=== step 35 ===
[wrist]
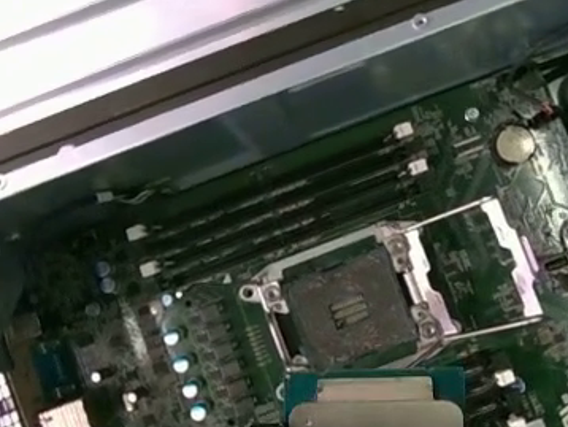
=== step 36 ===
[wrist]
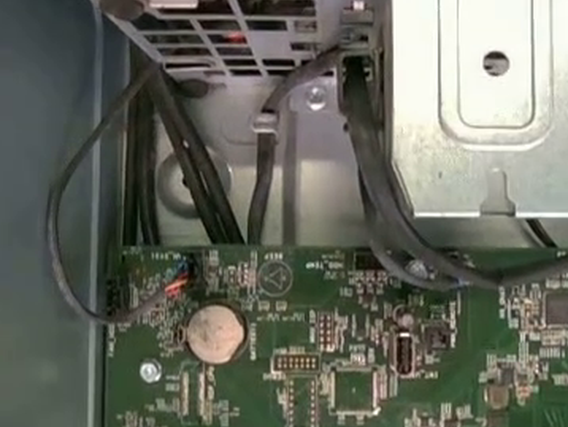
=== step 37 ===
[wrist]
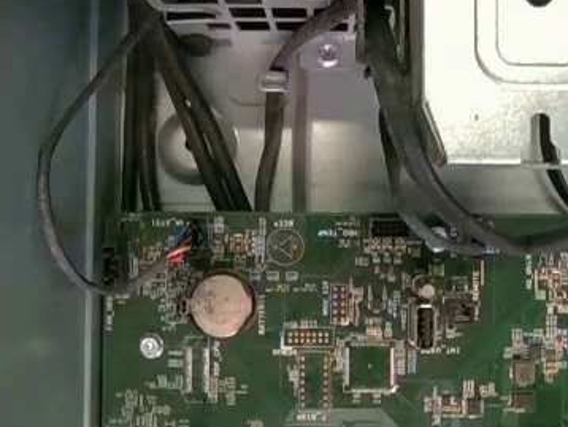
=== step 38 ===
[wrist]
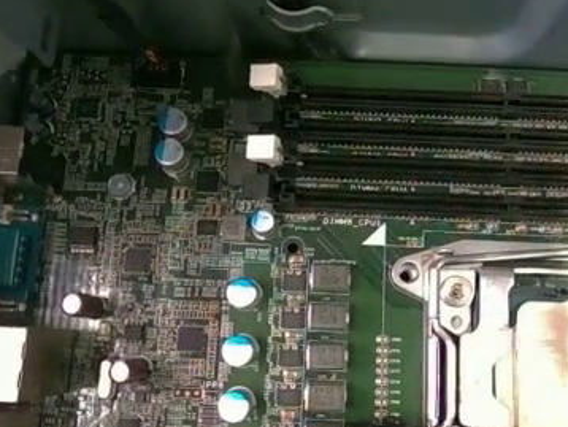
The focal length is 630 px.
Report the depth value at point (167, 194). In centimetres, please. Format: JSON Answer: {"answer_cm": 18.2}
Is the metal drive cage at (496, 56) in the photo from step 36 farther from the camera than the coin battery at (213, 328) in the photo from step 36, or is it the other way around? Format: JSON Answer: {"answer": "coin battery"}
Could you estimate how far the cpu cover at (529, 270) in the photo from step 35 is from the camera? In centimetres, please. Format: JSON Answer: {"answer_cm": 32.4}
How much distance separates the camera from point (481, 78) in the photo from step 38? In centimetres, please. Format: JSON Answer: {"answer_cm": 18.1}
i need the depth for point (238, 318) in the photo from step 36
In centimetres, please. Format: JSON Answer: {"answer_cm": 22.1}
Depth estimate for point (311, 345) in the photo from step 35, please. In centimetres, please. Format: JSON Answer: {"answer_cm": 33.0}
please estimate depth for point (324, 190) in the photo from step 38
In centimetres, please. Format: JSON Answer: {"answer_cm": 17.6}
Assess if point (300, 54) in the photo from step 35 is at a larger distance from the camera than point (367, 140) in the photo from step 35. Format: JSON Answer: {"answer": false}
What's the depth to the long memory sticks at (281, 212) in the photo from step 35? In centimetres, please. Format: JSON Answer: {"answer_cm": 33.7}
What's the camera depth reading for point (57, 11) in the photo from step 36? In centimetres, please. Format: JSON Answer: {"answer_cm": 19.4}
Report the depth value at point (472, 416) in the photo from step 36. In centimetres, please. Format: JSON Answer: {"answer_cm": 22.0}
